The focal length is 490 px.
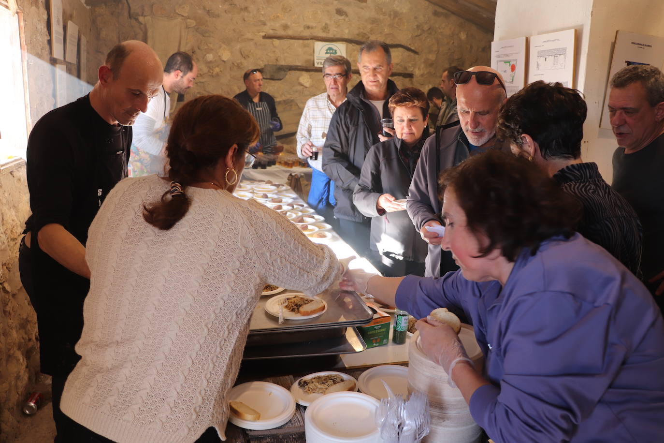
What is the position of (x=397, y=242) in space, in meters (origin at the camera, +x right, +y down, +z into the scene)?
(0.41, 0.13, 3.05)

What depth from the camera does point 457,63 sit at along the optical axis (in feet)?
24.8

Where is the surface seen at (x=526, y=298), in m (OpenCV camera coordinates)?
(0.38, 0.15, 0.96)

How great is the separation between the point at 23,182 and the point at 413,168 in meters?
2.48

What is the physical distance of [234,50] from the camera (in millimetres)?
6746

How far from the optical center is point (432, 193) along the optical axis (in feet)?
8.13

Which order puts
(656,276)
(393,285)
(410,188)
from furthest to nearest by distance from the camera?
(410,188) > (656,276) > (393,285)

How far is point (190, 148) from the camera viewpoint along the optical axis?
1.22m

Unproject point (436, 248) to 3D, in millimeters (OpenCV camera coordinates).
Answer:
(520, 134, 2465)

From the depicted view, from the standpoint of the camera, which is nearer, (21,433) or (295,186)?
(21,433)

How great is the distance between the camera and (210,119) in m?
1.23

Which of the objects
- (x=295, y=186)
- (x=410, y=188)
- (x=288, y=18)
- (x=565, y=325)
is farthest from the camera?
(x=288, y=18)

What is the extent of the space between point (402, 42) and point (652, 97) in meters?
5.42

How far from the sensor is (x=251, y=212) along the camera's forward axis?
120 cm

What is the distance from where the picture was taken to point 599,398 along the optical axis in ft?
3.07

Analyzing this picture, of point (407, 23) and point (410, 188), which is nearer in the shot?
point (410, 188)

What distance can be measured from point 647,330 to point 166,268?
1.03 metres

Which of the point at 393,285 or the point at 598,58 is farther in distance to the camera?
the point at 598,58

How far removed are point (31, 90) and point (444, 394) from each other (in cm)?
371

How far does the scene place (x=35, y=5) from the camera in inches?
143

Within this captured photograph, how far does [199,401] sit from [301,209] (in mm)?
2656

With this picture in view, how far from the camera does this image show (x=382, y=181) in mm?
3105

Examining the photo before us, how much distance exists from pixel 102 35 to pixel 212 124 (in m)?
6.07
